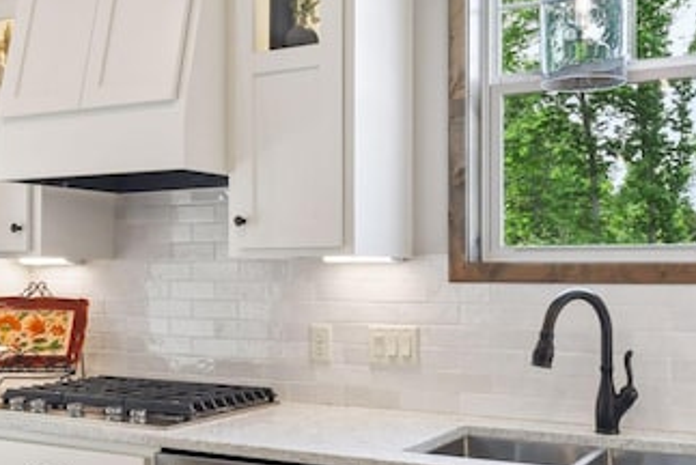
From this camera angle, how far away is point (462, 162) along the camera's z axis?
2.81m

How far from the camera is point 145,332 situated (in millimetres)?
3382

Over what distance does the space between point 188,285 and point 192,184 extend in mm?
385

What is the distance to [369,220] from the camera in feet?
8.72

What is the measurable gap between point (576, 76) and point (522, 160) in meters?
0.68

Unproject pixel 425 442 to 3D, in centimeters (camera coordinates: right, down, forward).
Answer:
(20, 54, 238)

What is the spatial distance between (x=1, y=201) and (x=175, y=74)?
3.19 ft

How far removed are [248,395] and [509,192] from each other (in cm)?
103

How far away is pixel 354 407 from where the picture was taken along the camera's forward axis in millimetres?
2925

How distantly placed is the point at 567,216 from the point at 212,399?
1.18 metres

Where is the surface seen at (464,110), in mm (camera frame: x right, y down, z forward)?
(353, -366, 2829)

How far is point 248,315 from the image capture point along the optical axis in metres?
3.17

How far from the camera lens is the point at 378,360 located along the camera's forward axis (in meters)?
2.90

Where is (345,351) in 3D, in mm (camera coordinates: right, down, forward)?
(-5, 383, 2973)

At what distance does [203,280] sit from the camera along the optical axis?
3261 millimetres

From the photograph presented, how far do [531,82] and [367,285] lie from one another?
800 mm

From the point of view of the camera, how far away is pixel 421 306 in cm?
285

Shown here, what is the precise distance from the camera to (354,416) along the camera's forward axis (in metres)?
2.76
